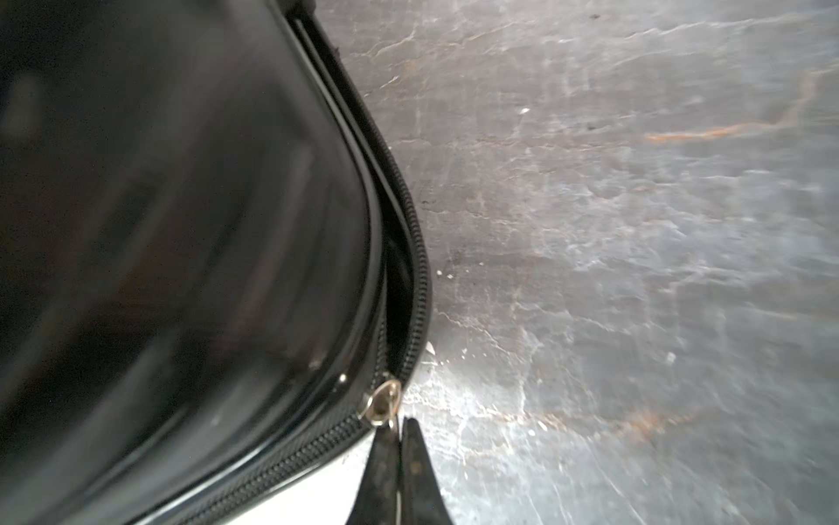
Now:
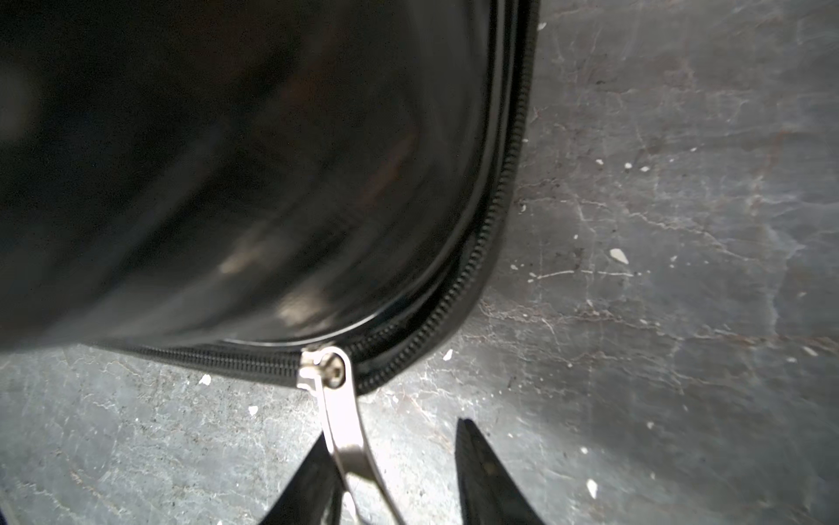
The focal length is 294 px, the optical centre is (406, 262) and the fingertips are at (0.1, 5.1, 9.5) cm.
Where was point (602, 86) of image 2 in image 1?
[426, 206]
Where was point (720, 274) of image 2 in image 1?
[493, 365]
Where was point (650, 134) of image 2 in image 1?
[455, 248]
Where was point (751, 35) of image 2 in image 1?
[519, 180]
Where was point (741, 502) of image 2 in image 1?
out of view
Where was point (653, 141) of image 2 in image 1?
[456, 254]
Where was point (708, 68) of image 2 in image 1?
[493, 201]
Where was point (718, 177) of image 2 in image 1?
[495, 287]
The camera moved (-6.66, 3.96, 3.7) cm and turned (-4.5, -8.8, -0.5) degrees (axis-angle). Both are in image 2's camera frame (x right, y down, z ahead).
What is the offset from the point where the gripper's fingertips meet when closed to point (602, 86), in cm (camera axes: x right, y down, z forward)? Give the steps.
Match in image 1: (426, 206)
Lens distortion: small
Without the rotation = (426, 206) rotated by (4.5, 8.8, 0.5) degrees = (474, 180)
Parallax in x = 474 - 602 = -128 px
Pixels from centre = 474 - 406 = 68 px
Depth = (focal length × move right - pixels from centre × move ahead) / parallax = (294 × (-6.66) - 68 × 3.7) / (-128) = (-1958.04 - 251.6) / (-128) = -2209.64 / (-128) = 17.3 cm
Right of the camera ≈ 11.6 cm
Down from the camera ≈ -9.7 cm
Offset = (right, down, depth) - fingertips = (11.6, -9.7, 17.3) - (0.1, 5.1, 9.5) = (11.5, -14.8, 7.8) cm
Is that point where the fingertips would close? no
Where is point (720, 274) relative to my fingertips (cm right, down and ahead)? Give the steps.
Match in image 1: (493, 365)
Lens distortion: small
Without the rotation = (493, 365) rotated by (4.5, 8.8, 0.5) degrees = (541, 346)
Parallax in x = 541 - 720 = -179 px
Pixels from centre = 541 - 406 = 135 px
Depth = (focal length × move right - pixels from centre × move ahead) / parallax = (294 × (-6.66) - 135 × 3.7) / (-179) = (-1958.04 - 499.5) / (-179) = -2457.54 / (-179) = 13.7 cm
Right of the camera = (x - centre x) × depth / focal length = (720 - 406) × 13.7 / 294 = 14.6 cm
Down from the camera = (y - centre y) × depth / focal length = (274 - 262) × 13.7 / 294 = 0.6 cm
Offset = (right, down, depth) - fingertips = (14.6, 0.6, 13.7) - (0.1, 5.1, 9.5) = (14.5, -4.5, 4.2) cm
Is that point where the fingertips would close? no
